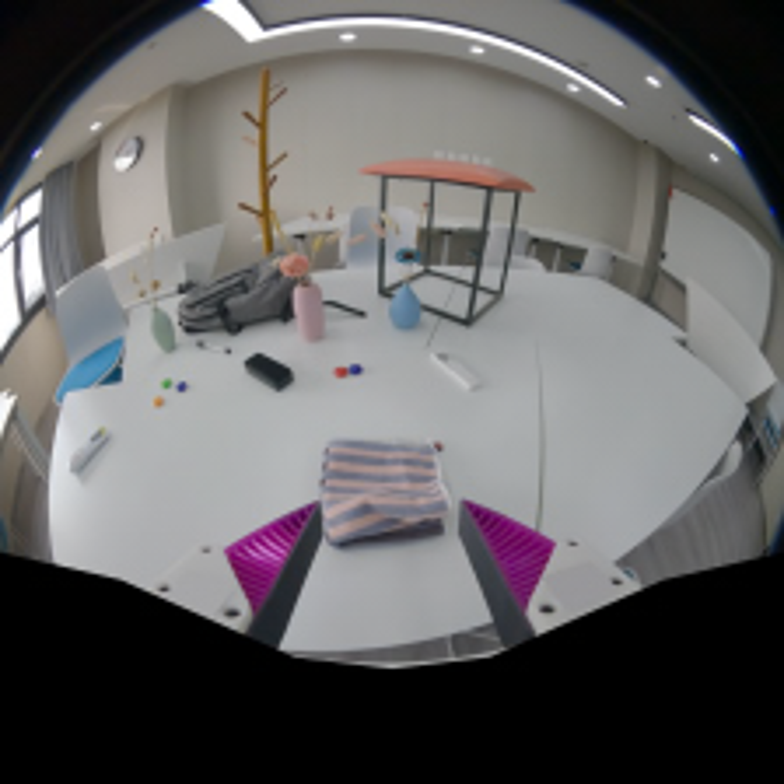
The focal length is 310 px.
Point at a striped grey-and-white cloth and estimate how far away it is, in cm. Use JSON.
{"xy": [369, 498], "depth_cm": 39.6}
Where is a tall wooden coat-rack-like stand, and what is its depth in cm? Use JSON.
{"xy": [264, 215], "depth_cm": 112.2}
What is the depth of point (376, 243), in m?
1.625
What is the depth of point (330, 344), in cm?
78.1
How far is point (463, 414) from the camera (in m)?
0.597
